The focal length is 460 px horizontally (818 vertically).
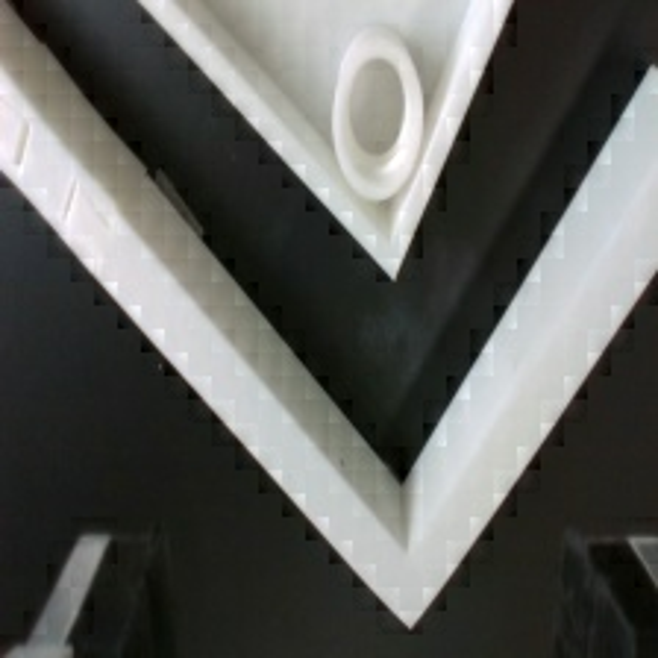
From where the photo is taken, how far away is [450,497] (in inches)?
8.12

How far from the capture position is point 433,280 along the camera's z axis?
21.0 centimetres

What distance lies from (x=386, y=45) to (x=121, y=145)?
4.61 inches

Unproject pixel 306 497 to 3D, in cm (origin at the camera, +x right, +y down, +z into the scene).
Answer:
(-1.2, 4.4, 20.8)

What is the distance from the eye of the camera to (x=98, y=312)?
0.732ft

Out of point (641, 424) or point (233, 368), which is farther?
point (641, 424)

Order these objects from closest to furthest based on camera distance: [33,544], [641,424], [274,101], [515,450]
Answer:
[274,101], [515,450], [641,424], [33,544]

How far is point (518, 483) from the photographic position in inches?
9.31

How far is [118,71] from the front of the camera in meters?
0.20

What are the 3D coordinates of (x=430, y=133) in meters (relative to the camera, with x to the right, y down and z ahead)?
(0.036, -0.039, 0.171)

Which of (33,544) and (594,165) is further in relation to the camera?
(33,544)

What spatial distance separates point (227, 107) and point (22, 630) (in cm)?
22.6

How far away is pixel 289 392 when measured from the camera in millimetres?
206

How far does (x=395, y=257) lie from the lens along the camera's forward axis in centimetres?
17.6

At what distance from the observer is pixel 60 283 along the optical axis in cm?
22.0

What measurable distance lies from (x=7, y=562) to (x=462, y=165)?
27.6 cm

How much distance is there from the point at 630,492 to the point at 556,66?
0.431 ft

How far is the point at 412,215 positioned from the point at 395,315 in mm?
48

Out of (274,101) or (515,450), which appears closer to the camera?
(274,101)

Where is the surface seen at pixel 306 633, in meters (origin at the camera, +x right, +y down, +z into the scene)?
(-0.015, 0.100, 0.267)

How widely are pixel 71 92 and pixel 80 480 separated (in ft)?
0.39

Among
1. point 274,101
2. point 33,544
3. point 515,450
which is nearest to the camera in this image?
point 274,101

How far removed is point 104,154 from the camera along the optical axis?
0.19 metres
